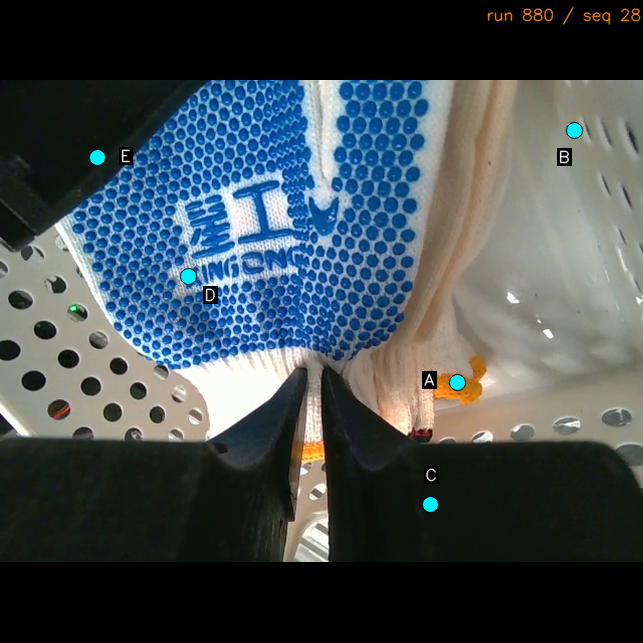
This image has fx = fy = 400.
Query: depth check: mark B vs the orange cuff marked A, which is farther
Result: the orange cuff marked A
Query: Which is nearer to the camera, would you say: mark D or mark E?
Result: mark E
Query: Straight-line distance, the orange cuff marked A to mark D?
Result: 0.106 m
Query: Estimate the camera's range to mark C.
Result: 0.030 m
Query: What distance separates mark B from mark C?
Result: 0.128 m
